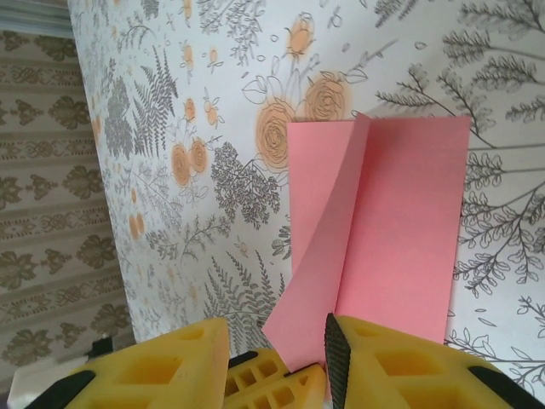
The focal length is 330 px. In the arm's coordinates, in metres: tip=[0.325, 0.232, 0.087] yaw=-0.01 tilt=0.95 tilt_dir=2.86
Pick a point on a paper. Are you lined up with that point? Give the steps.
Paper: pixel (409, 221)
Going straight down, the gripper lands at: (423, 263)
Error right in the image: about -0.007 m
Error up in the image: about 0.016 m
Image right, in the arm's axes = (cos(yaw), sin(yaw)) = (cos(-0.01), sin(-0.01)) = (1.000, -0.010)
Image up, in the arm's axes = (-sin(yaw), cos(yaw)) = (0.010, 1.000)
Move = error right * image right + error up * image up = -0.007 * (1.000, -0.010) + 0.016 * (0.010, 1.000) = (-0.007, 0.016) m
Goal = tip + move = (0.325, 0.232) + (-0.007, 0.016) = (0.318, 0.248) m
Length of the move = sqrt((-0.007)^2 + 0.016^2) = 0.017 m
Lined up (within 0.02 m)? 0.017 < 0.02, so yes
